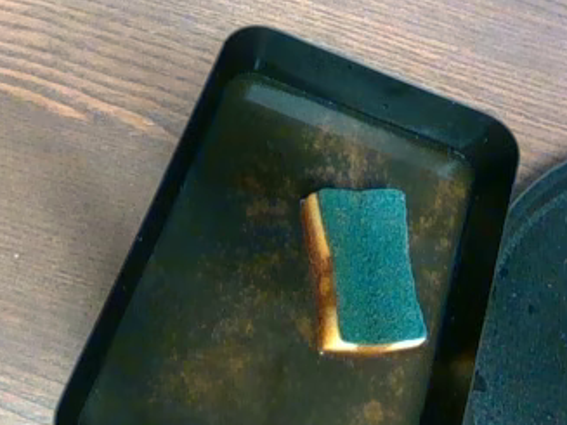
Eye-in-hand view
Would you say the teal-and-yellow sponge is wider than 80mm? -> No.
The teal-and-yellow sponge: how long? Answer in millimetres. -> 92
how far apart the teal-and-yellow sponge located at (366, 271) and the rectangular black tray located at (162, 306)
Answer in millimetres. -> 113
